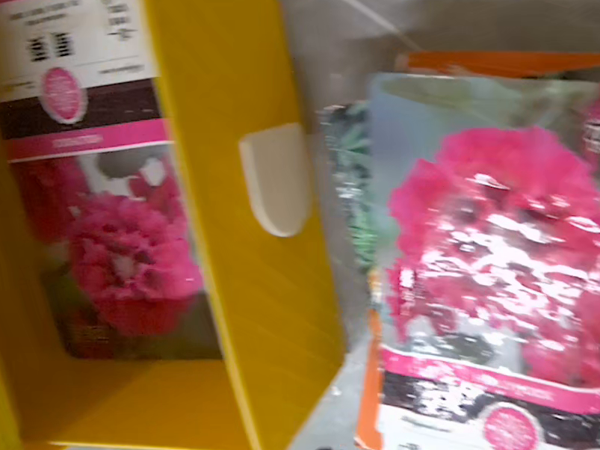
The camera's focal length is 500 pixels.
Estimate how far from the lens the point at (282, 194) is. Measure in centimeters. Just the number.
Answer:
20.0
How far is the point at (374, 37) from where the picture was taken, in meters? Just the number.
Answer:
0.195
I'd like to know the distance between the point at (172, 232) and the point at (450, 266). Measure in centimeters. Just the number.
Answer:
14.1
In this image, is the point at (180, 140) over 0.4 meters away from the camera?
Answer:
nope
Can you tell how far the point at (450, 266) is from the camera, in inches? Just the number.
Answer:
7.1
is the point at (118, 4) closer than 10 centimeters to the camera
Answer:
nope
